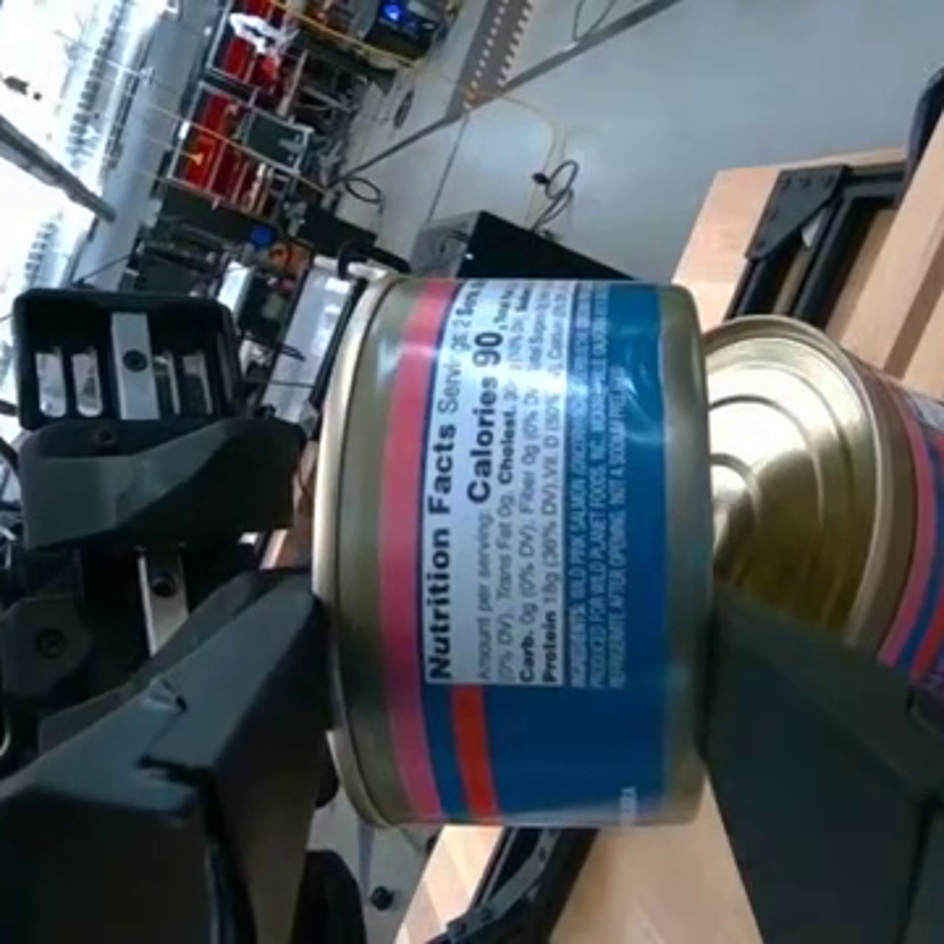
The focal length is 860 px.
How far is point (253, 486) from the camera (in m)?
0.18
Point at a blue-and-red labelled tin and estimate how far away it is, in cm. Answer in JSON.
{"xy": [512, 473], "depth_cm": 9.5}
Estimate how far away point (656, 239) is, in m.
2.19
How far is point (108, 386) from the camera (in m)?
0.22
